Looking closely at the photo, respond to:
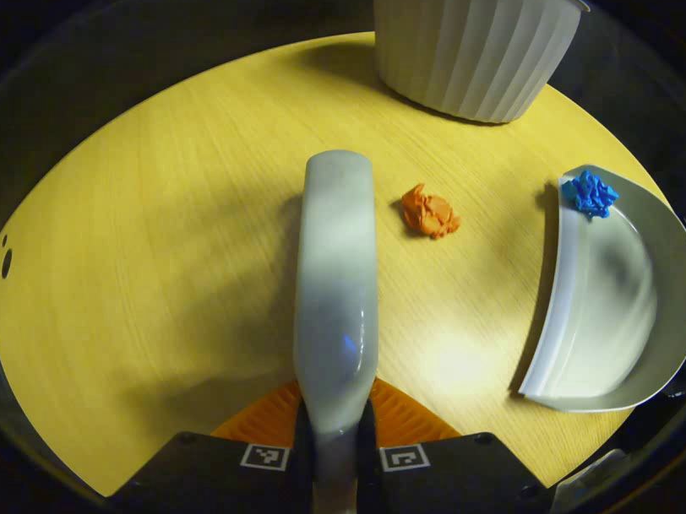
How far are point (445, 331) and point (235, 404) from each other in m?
0.13

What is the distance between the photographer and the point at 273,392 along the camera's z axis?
0.369ft

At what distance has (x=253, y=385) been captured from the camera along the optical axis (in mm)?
131

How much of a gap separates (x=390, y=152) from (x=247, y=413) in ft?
0.66

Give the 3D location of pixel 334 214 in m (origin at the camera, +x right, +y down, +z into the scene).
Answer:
(-0.004, -0.022, 0.123)

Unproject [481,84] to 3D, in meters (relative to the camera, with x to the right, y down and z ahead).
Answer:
(0.108, -0.150, 0.147)

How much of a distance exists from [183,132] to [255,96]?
7.5cm

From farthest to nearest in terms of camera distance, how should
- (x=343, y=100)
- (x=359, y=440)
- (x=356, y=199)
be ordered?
(x=343, y=100) > (x=356, y=199) > (x=359, y=440)

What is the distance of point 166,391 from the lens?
12.4 cm

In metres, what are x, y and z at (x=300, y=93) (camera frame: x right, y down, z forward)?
(-0.037, -0.169, 0.201)

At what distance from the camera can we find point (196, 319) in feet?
0.46

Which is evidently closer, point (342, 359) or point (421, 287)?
point (342, 359)

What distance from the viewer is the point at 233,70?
22.1cm

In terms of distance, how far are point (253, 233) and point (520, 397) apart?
217 mm

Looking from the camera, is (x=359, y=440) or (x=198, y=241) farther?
(x=198, y=241)

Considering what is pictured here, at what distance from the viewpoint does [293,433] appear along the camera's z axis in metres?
0.08

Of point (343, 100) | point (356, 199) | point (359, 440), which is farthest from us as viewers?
point (343, 100)

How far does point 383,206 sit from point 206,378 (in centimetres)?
16.4

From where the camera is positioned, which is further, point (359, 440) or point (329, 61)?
point (329, 61)

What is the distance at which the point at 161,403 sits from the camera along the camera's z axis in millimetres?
121

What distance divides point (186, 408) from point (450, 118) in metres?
0.33

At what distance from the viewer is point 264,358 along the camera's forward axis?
0.14 m

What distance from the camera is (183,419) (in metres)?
0.12
